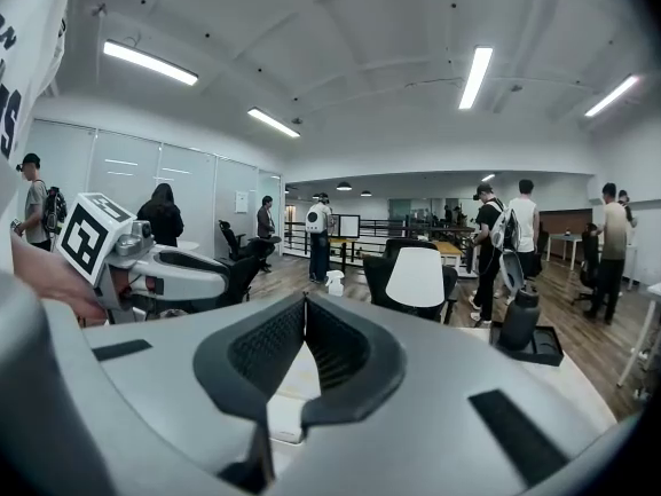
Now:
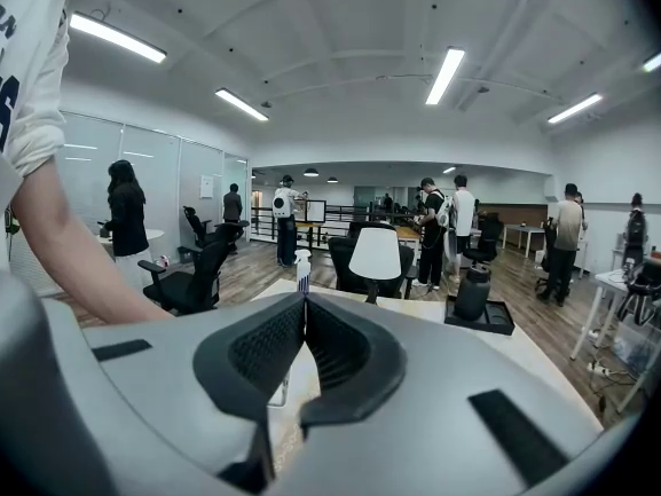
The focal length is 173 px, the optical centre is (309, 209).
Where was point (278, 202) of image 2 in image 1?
[312, 216]
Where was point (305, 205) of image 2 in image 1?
[338, 220]
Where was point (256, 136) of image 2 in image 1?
[288, 152]
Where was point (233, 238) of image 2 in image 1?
[264, 254]
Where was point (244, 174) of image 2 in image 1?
[278, 189]
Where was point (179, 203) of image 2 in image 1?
[215, 217]
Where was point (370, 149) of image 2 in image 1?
[404, 160]
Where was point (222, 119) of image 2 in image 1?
[256, 137]
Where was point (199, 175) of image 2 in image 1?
[234, 191]
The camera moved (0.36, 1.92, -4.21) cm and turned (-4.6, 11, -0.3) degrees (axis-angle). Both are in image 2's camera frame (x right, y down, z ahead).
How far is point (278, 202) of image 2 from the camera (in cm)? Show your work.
Same point in image 1: (312, 216)
Lens distortion: small
Corrected for the turn = (312, 216) rotated by (4.6, -11, 0.3) degrees = (278, 202)
Disparity in x = 278 - 278 = 0 px, too small to triangulate
Depth by eye: about 289.4 cm
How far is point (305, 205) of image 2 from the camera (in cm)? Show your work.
Same point in image 1: (338, 220)
Lens distortion: small
Corrected for the turn = (338, 220) rotated by (4.6, -11, 0.3) degrees = (304, 206)
Disparity in x = 304 - 305 = -1 px, too small to triangulate
Depth by eye: about 335.9 cm
